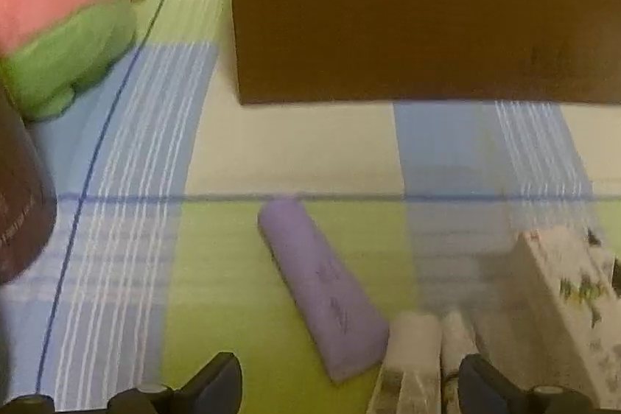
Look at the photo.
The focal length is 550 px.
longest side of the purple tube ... 11 centimeters.
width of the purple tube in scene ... 4 centimeters.
